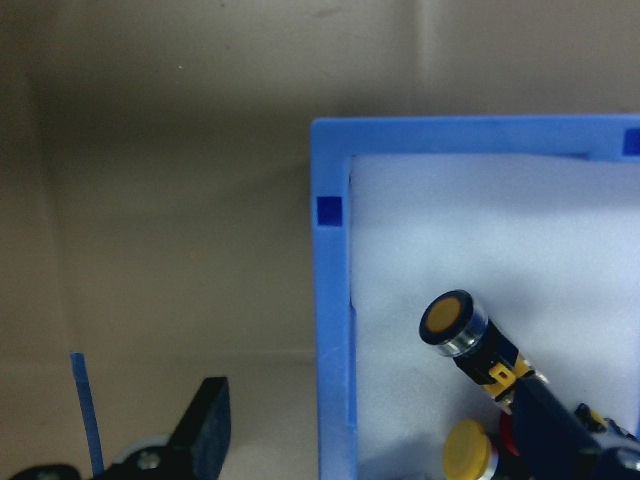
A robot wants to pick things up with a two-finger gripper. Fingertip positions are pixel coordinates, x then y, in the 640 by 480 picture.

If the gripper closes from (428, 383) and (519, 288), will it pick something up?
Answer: Yes

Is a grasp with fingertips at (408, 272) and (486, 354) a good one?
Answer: No

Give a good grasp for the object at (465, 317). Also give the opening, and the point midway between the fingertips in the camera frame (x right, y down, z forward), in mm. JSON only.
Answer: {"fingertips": [[442, 369], [508, 306]], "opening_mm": 53, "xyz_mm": [86, 56, 264]}

